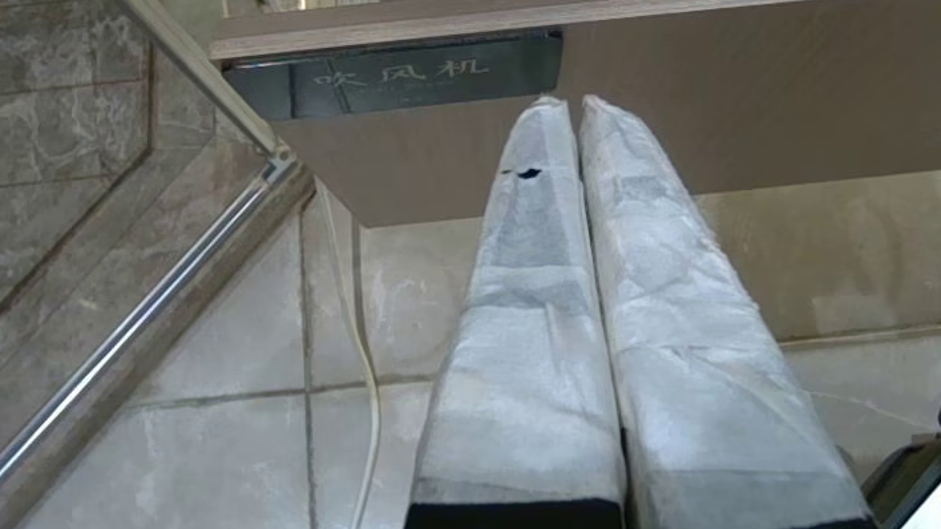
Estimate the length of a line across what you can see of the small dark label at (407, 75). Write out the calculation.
Physical size ≈ 9.8 cm
Endpoints: (239, 93), (561, 60)
Apparent size = √((561 − 239)² + (93 − 60)²) = 324 px
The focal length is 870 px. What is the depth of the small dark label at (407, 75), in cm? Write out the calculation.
Distance = focal length × physical size ÷ apparent size = 870 × 9.8 ÷ 324 = 26.3 cm
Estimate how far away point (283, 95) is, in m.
0.27
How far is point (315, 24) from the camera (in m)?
0.24
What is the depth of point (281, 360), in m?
0.64
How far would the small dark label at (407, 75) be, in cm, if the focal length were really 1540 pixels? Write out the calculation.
Distance = focal length × physical size ÷ apparent size = 1540 × 9.8 ÷ 324 = 46.6 cm
